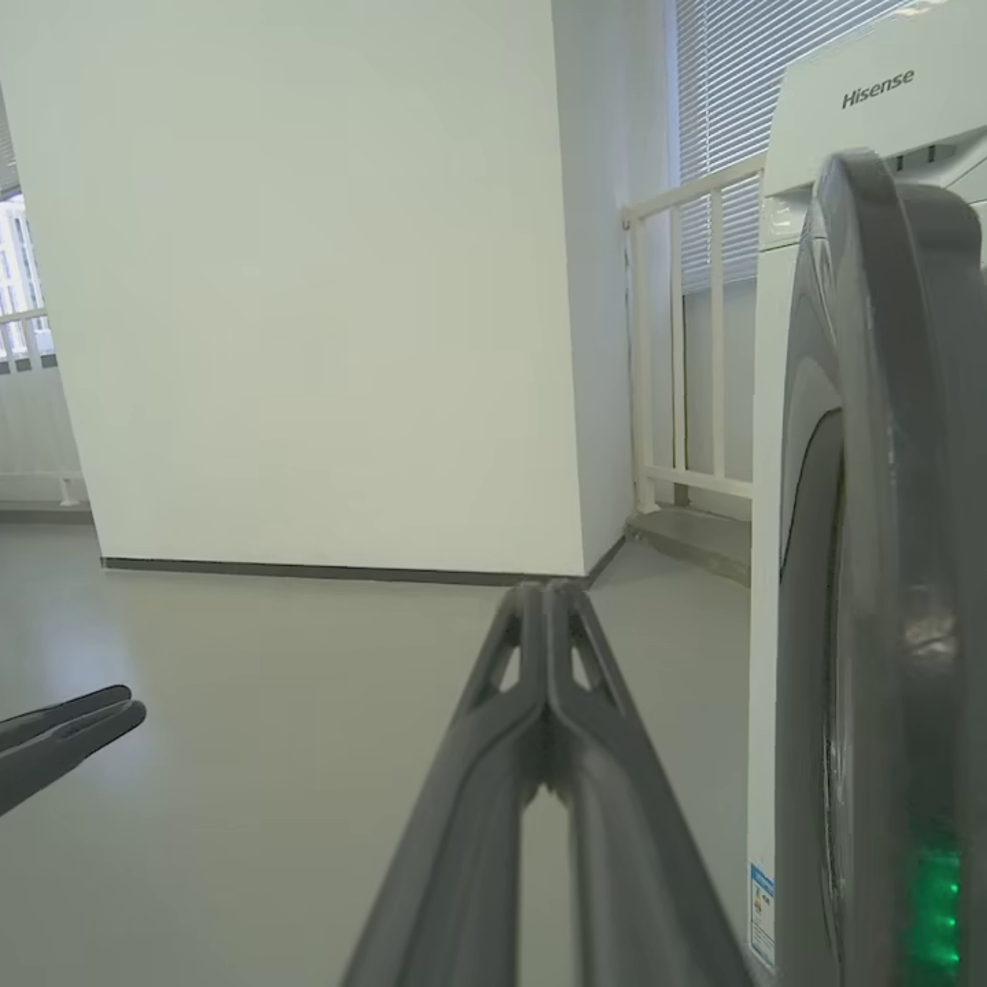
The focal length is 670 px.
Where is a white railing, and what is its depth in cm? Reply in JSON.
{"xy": [709, 187], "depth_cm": 141.8}
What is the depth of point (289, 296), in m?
1.680
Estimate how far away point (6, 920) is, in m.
0.749
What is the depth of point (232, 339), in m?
1.757
